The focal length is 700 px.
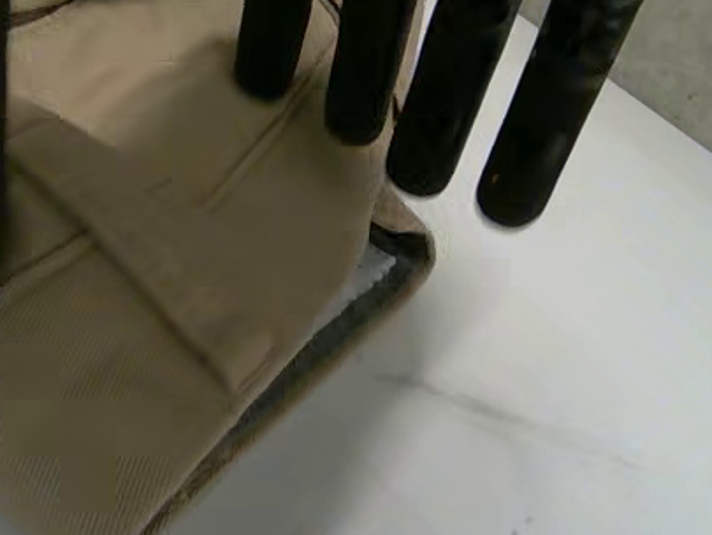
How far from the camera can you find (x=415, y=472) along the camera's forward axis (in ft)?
0.513

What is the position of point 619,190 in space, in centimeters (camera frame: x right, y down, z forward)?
(13.0, -3.8, 36.0)

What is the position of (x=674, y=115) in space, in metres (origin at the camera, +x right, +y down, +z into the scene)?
(0.260, -0.126, 0.597)

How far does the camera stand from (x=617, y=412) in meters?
0.205

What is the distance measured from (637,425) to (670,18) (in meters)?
0.477

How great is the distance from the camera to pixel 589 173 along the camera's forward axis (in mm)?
356

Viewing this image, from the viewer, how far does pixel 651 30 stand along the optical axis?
0.587 metres

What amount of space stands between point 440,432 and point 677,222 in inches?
10.05

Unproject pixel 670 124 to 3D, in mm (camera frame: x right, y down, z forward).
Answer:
(257, -118, 596)

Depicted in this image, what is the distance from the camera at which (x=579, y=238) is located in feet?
0.921

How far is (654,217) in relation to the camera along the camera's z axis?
1.165 ft

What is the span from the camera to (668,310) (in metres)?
0.271

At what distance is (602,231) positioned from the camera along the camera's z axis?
29.9 centimetres

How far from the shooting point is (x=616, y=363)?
0.222 metres
